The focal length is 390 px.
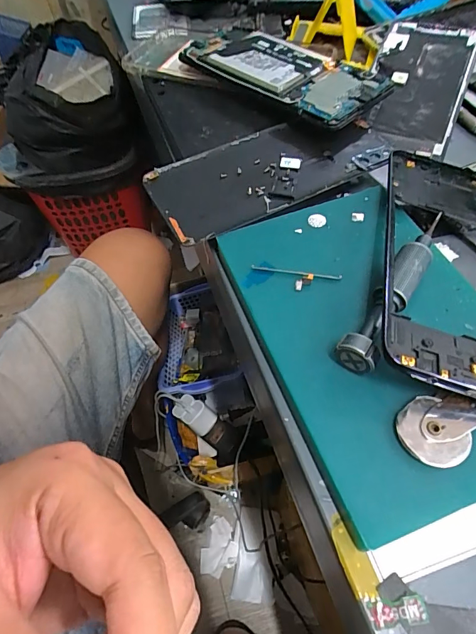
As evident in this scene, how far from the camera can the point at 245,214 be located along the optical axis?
229 millimetres

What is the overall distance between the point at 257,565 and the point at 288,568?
0.059 meters

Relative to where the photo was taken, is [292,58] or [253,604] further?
[253,604]

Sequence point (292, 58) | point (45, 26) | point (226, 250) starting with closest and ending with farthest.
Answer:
point (226, 250) < point (292, 58) < point (45, 26)

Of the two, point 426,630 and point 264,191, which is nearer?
point 426,630

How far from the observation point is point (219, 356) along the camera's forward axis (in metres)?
0.744

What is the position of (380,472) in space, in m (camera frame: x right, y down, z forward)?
(0.055, 0.060, 0.150)

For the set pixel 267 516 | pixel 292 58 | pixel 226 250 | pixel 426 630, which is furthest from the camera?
pixel 267 516

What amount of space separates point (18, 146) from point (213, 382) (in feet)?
2.383

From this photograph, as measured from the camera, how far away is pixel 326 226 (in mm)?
221

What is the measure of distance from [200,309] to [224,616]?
579 mm

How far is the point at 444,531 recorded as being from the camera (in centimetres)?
15.1

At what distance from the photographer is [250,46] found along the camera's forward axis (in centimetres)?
30.4

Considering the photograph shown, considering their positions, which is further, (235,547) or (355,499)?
(235,547)

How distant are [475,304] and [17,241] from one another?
3.801ft

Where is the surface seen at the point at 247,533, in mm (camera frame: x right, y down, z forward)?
(20, 435, 785)

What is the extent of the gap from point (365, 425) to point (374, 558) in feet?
0.160

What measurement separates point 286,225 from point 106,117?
0.699 meters

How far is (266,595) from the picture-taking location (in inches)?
28.71

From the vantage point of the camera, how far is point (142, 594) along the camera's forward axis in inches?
4.55

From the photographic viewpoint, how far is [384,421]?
161mm

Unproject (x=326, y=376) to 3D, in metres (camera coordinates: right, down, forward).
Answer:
(0.039, 0.026, 0.174)

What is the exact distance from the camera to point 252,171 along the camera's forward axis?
0.820 feet
